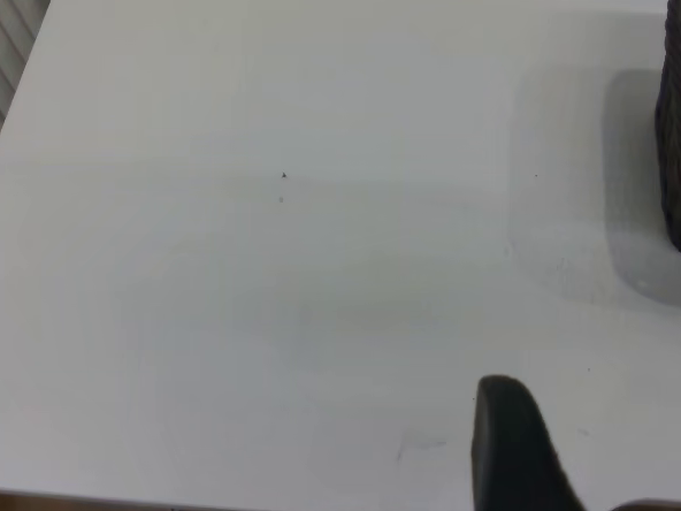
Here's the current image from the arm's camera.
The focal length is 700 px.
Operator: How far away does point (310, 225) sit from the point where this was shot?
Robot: Looks like 0.494 m.
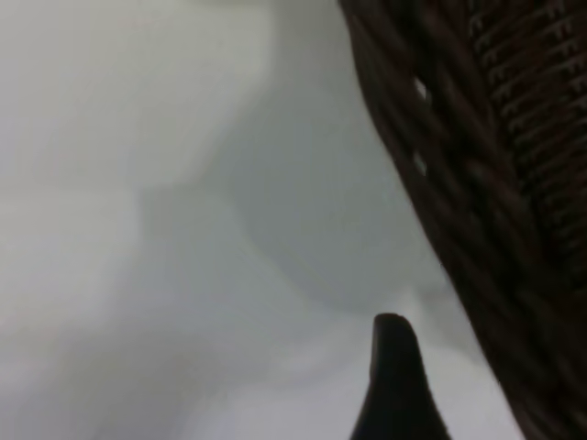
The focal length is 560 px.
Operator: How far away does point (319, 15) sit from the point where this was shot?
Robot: Looks like 0.177 m.
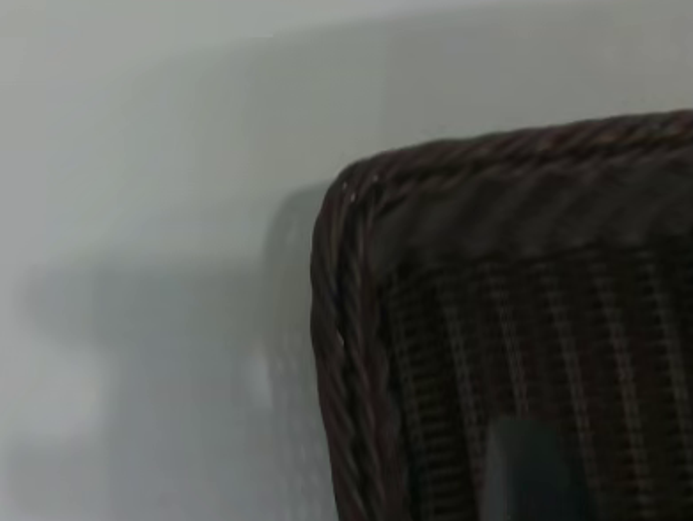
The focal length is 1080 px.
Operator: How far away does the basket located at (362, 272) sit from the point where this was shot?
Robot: Looks like 0.338 m.
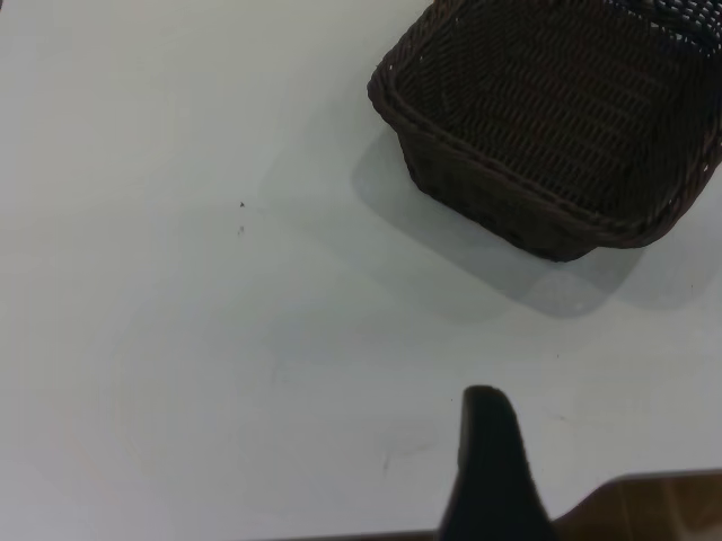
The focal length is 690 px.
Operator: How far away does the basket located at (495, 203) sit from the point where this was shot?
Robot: Looks like 0.433 m.
